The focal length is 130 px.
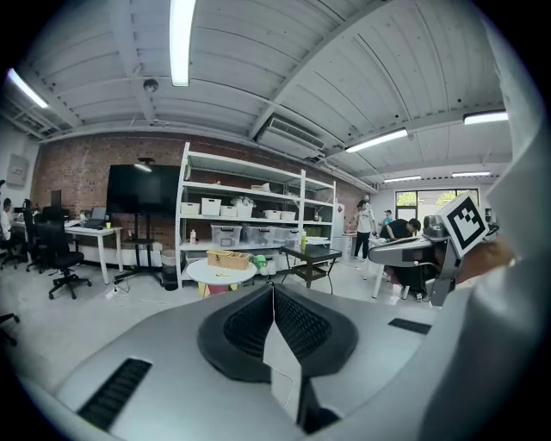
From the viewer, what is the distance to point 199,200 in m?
2.114

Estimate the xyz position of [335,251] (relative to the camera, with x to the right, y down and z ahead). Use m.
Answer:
(0.814, 0.378, 1.586)

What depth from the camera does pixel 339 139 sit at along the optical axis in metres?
2.452

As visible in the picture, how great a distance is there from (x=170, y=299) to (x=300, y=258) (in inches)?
66.96

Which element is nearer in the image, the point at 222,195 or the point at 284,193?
the point at 222,195

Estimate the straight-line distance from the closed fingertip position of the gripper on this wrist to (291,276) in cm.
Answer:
244.6

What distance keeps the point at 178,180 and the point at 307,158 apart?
115.91 inches

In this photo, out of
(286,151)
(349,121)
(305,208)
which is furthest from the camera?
(305,208)

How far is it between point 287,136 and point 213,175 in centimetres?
160.1

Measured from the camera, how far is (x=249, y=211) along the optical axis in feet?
6.569

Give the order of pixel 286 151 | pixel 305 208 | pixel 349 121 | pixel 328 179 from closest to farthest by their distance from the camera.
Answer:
pixel 349 121 → pixel 286 151 → pixel 305 208 → pixel 328 179

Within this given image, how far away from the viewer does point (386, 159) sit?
287.6 cm

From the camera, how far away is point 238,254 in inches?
39.71

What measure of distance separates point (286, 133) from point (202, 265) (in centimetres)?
241.8

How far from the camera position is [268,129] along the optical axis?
205.7 cm

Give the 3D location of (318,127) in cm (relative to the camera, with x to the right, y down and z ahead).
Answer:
(80.4, -171.2, 195.2)

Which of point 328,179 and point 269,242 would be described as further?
point 328,179

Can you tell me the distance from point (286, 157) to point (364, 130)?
178.8cm

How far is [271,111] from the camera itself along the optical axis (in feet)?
5.519

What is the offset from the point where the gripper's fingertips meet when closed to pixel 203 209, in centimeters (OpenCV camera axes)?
(-91.5, -22.9, 145.7)

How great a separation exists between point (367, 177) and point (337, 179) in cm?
183.8

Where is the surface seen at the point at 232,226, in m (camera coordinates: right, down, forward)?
(-0.559, 0.052, 1.747)

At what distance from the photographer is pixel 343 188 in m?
4.157

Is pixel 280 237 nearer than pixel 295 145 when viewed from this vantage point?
Yes

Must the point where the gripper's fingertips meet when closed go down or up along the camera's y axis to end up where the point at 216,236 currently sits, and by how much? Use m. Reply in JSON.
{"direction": "down", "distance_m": 0.128}

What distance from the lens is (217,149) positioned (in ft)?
7.266

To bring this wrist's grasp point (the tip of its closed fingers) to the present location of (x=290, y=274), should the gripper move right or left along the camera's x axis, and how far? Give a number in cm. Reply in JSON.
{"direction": "right", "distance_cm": 32.7}
